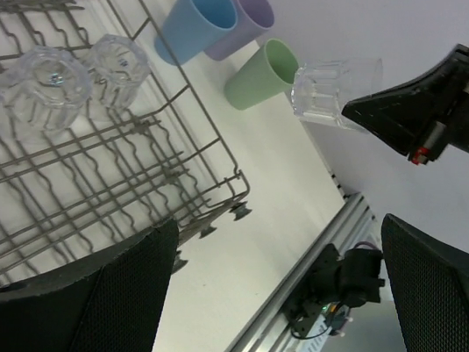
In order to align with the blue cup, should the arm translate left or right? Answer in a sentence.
To reach the blue cup, the hand has to go left.
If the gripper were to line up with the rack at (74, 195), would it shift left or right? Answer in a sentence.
From the hand's current position, the rack at (74, 195) is to the left.
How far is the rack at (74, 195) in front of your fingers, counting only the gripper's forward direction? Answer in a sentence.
The forward offset of the rack at (74, 195) from the gripper's fingertips along the tool axis is 0.163 meters.
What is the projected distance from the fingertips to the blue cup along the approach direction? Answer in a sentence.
The axial distance from the jaws to the blue cup is 0.392 meters.
